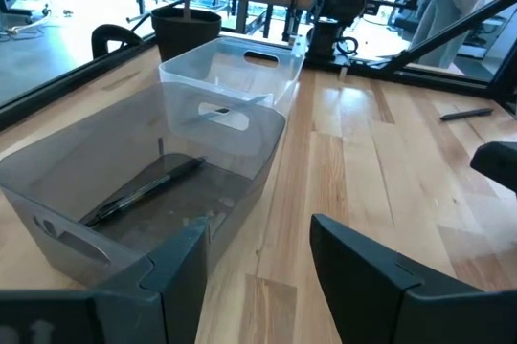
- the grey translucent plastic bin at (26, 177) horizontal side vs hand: left
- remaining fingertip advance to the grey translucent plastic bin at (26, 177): 3.9 in
